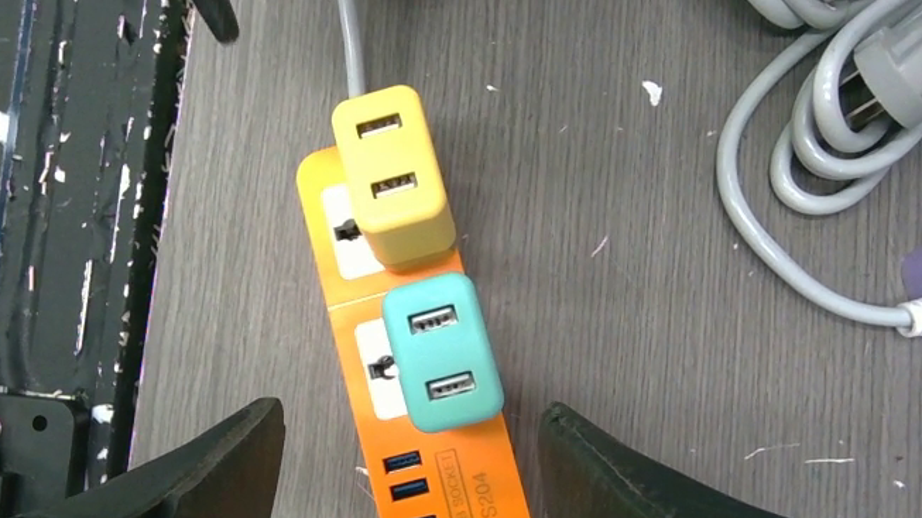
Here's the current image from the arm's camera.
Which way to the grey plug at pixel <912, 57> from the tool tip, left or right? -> right
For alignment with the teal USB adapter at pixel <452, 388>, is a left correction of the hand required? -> no
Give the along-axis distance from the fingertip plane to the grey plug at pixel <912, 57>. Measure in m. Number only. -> 0.104
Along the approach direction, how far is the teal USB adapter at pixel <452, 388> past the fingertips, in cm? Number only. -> 1.3
